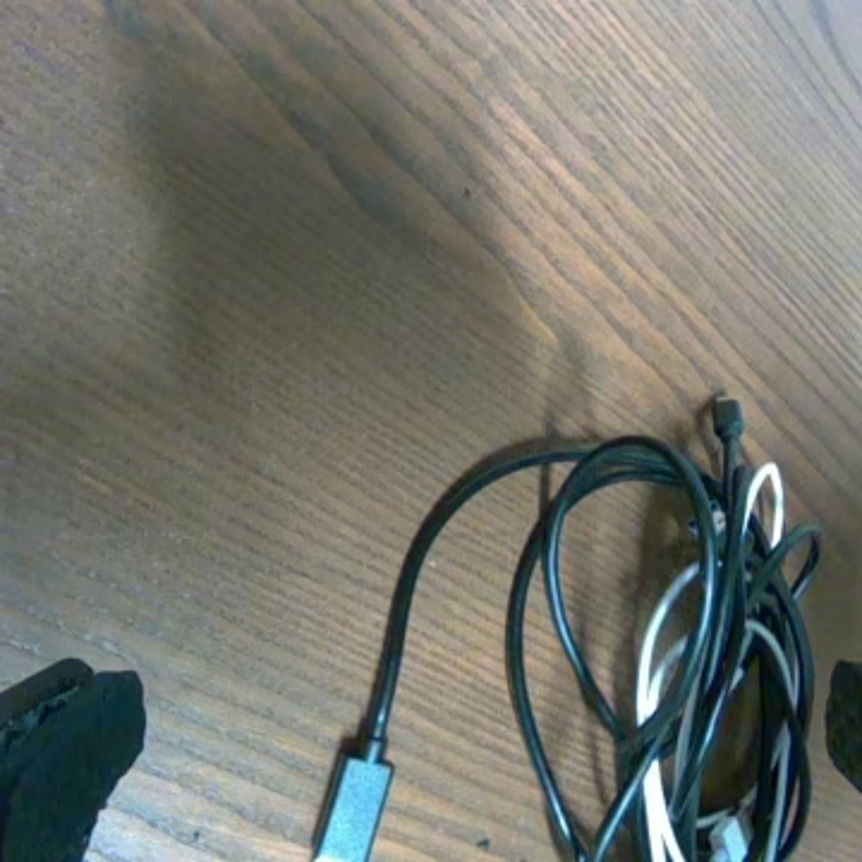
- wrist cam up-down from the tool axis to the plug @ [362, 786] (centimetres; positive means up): -11
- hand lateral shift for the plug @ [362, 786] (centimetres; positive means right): -3
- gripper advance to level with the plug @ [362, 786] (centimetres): 8
